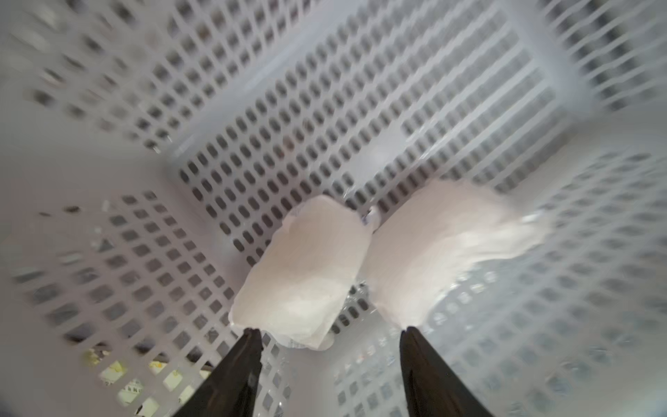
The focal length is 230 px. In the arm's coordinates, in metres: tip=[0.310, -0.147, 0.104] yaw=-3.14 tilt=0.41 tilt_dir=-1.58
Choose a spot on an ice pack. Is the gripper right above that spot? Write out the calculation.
Ice pack: pixel (303, 267)
Spot straight below the gripper: (330, 291)
Gap right in the picture ≈ -0.017 m
Gap up in the picture ≈ 0.013 m
Picture right, in the arm's axes = (cos(yaw), sin(yaw)) = (cos(-3.14), sin(-3.14)) = (-1.000, -0.002)
Picture up, in the arm's axes = (-sin(yaw), cos(yaw)) = (0.002, -1.000)
Move = gap right * picture right + gap up * picture up = -0.017 * (-1.000, -0.002) + 0.013 * (0.002, -1.000) = (0.017, -0.013) m
New position = tip + move = (0.310, -0.147) + (0.017, -0.013) = (0.327, -0.160) m
Distance to move = sqrt(0.017^2 + (-0.013)^2) = 0.021 m
Lined up (within 0.02 m)? 0.021 >= 0.02, so no
